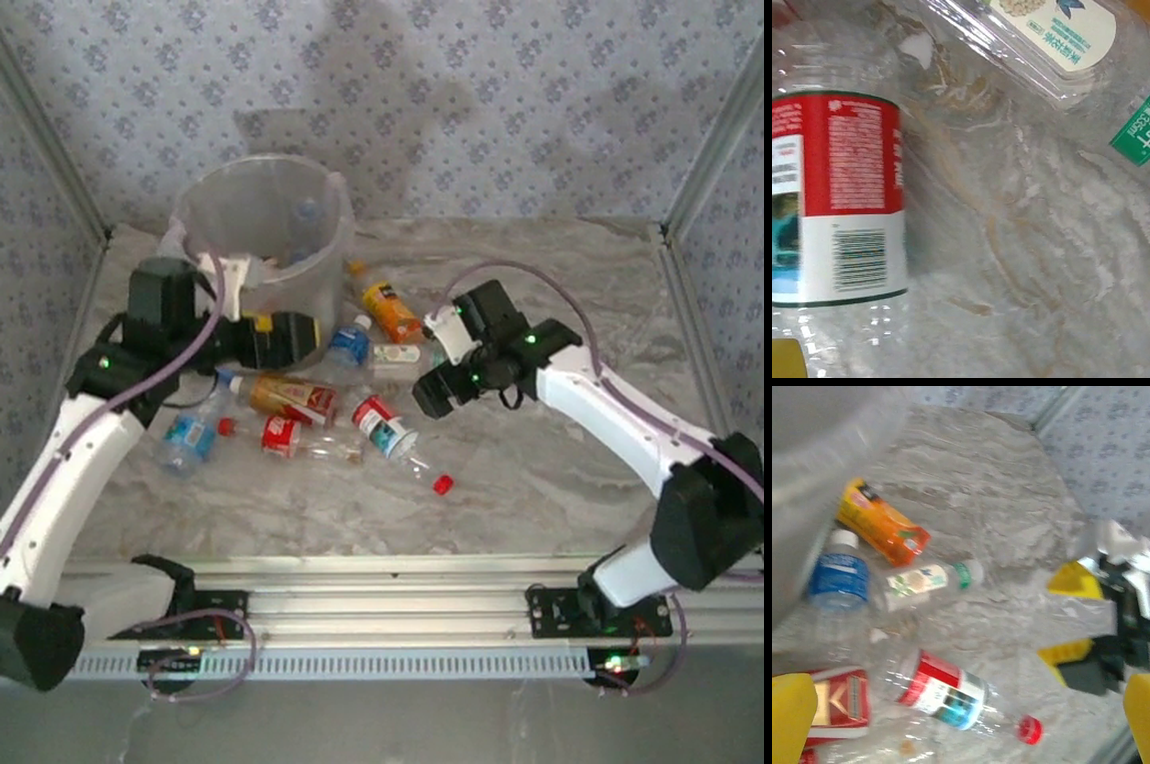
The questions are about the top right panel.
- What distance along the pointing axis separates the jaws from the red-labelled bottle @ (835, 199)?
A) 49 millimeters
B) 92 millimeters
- B) 92 millimeters
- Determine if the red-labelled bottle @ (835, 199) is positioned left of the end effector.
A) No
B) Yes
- B) Yes
